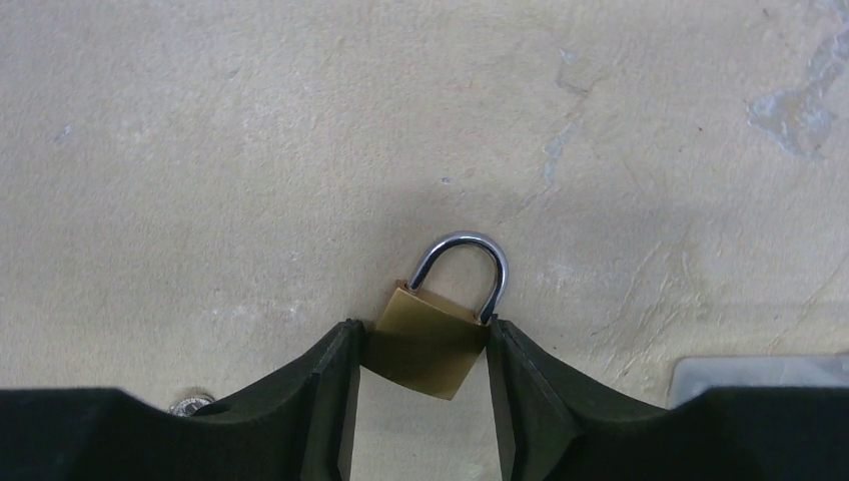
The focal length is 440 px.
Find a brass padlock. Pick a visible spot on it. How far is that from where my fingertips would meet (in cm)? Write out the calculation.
Where the fingertips would meet: at (426, 323), depth ≈ 14.8 cm
Brass padlock: at (429, 336), depth ≈ 14.5 cm
Ahead = object depth - fingertip depth = 14.5 - 14.8 = -0.3 cm
Right of the fingertips ≈ 0.1 cm
Down from the fingertips ≈ 0.4 cm
Straight-line distance = sqrt(ahead^2 + right^2 + down^2) = sqrt((-0.3)^2 + 0.1^2 + 0.4^2) = 0.5 cm
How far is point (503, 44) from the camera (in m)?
0.131
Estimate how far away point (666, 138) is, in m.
0.142
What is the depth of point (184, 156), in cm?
13.4
